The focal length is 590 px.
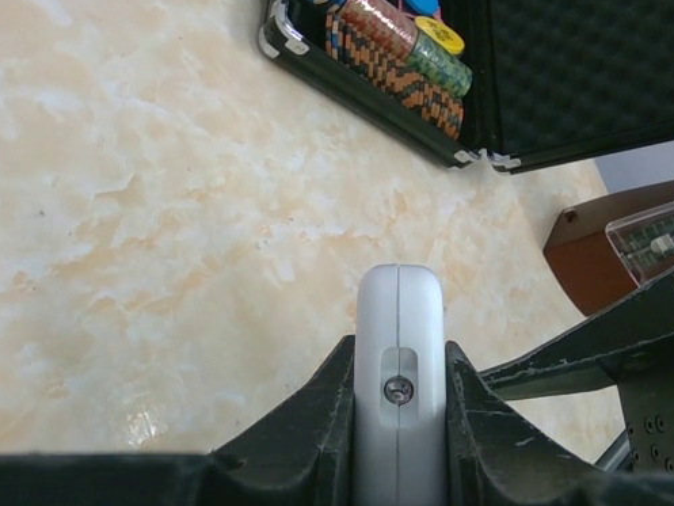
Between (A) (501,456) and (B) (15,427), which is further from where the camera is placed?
(B) (15,427)

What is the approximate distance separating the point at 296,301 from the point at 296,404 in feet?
0.866

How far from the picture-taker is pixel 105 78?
1.105 feet

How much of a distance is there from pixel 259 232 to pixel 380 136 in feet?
0.524

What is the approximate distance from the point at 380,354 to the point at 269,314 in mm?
250

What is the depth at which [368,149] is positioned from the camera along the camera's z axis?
0.461m

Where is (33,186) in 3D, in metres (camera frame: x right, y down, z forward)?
(-0.142, -0.031, 0.292)

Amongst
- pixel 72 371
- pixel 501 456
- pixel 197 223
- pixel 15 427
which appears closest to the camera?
pixel 501 456

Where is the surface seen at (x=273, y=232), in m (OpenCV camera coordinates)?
(-0.039, -0.012, 0.373)

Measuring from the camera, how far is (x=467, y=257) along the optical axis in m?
0.497

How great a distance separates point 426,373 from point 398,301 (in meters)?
0.015

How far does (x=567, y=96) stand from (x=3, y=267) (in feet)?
1.459

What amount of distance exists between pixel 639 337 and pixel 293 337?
8.73 inches

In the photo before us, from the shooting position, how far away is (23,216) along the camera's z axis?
28.4cm

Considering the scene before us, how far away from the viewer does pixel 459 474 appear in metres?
0.089

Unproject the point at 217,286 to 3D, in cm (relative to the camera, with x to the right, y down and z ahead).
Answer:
(-6.5, 1.9, 33.5)

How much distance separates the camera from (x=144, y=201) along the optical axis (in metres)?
0.325

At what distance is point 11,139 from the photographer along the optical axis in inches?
11.57

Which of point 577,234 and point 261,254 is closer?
point 261,254

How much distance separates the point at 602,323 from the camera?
17.9cm

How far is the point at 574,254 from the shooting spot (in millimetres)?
569

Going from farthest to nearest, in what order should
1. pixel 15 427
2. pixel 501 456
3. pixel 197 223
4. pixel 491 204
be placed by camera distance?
pixel 491 204 → pixel 197 223 → pixel 15 427 → pixel 501 456

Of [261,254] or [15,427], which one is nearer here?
[15,427]
